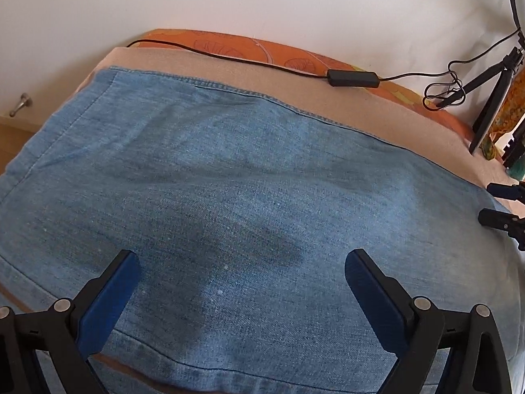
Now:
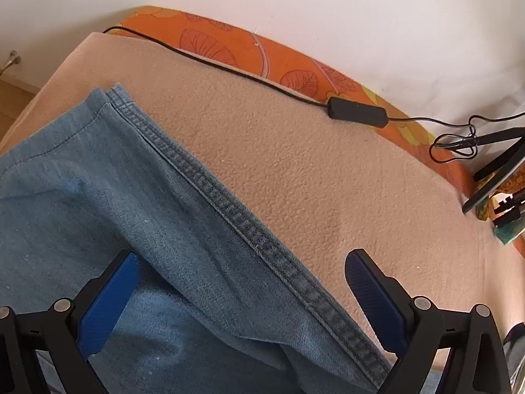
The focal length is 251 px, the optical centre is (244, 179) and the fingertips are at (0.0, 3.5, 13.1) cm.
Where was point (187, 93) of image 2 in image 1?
[211, 76]
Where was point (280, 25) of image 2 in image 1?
[274, 27]
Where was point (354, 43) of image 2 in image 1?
[336, 30]
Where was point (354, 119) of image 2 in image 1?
[352, 83]
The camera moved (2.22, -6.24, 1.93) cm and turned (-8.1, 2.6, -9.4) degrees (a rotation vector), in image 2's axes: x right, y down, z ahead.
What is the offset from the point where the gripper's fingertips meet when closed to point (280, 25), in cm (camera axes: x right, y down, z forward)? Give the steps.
In image 1: (274, 27)
Lens distortion: too large to triangulate
Estimated depth ≈ 25.4 cm
Right of the camera ≈ 4.3 cm
Down from the camera ≈ -18.1 cm
From the fingertips = (right, down, depth) - fingertips = (4.3, -18.1, 25.4) - (0.0, 3.5, 13.1) = (4.3, -21.6, 12.3) cm
Between the fingers? no
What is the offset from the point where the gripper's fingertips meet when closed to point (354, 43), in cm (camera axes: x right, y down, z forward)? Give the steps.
In image 1: (336, 30)
Lens distortion: too large to triangulate
Estimated depth ≈ 24.3 cm
Right of the camera ≈ 13.0 cm
Down from the camera ≈ -15.9 cm
From the fingertips = (right, down, depth) - fingertips = (13.0, -15.9, 24.3) - (0.0, 3.5, 13.1) = (13.0, -19.4, 11.2) cm
Between the fingers? no
